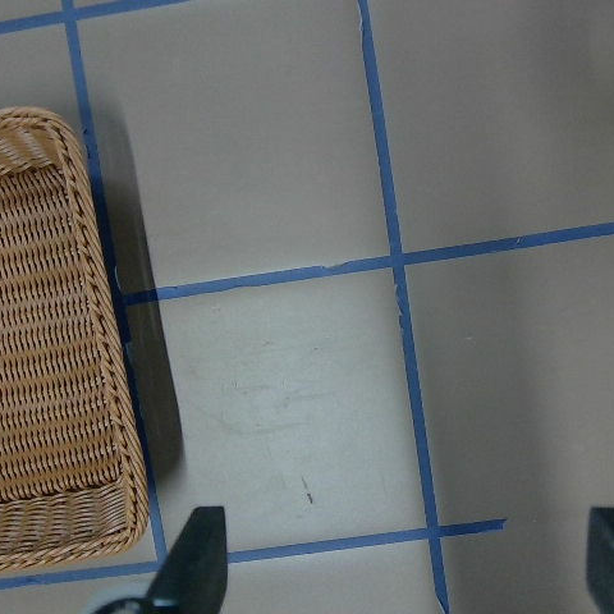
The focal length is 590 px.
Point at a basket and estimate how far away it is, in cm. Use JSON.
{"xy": [44, 472], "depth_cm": 50.5}
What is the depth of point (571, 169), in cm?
48.4
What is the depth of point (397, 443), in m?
0.508
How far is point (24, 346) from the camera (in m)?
0.496
